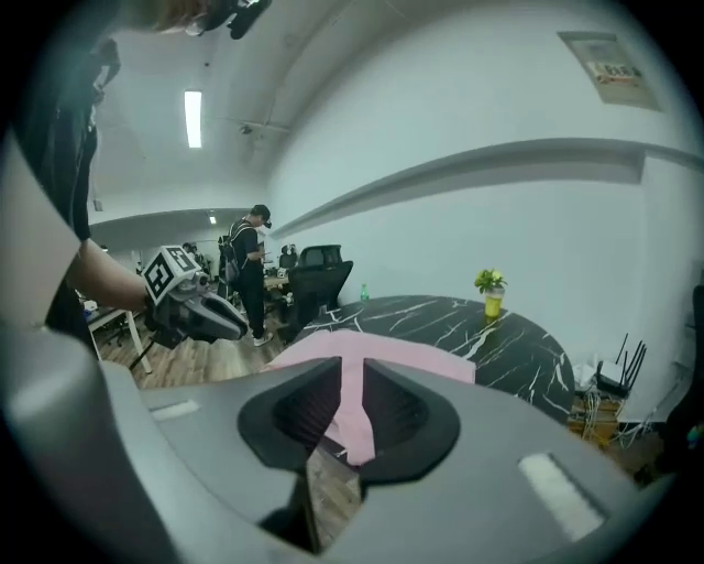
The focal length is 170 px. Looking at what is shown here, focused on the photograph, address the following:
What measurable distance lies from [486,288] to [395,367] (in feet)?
2.005

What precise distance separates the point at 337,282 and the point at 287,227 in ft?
6.548

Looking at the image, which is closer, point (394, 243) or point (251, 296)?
point (394, 243)

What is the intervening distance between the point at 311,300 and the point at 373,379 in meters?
1.265

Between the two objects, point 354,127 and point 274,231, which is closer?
point 354,127

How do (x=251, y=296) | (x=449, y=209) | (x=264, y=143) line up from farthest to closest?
(x=264, y=143) > (x=251, y=296) > (x=449, y=209)

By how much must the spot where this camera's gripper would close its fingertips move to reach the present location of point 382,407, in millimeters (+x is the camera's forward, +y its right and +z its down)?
(-23, 22, 23)

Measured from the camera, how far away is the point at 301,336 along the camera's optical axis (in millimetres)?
494

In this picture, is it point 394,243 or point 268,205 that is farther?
point 268,205

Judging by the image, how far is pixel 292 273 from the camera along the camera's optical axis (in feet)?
3.413

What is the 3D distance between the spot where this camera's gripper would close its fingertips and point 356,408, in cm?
20.7

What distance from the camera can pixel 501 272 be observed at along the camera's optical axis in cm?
75.9

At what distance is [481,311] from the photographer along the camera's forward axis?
0.560 m

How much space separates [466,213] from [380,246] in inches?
28.49

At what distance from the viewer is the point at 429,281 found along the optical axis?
110.6cm

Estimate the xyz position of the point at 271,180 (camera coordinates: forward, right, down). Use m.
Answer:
(2.962, -1.808, -2.064)

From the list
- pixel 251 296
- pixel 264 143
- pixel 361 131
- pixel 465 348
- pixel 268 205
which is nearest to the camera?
pixel 465 348

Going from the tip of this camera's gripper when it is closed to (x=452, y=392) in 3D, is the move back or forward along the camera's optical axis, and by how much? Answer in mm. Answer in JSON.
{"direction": "back", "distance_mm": 47}

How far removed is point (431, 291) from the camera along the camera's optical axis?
43.51 inches

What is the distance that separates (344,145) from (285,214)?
5.391ft

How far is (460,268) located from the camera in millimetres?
936

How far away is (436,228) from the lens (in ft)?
3.334

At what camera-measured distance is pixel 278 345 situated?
1.705 metres

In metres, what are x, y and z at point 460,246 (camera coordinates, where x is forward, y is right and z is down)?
(0.916, 0.632, -0.198)

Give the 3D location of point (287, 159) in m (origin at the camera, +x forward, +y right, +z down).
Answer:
(2.240, -1.129, -1.933)

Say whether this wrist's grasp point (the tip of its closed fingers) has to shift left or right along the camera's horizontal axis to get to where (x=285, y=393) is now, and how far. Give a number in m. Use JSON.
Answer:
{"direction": "left", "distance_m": 0.021}

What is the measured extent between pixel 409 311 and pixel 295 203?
225.7cm
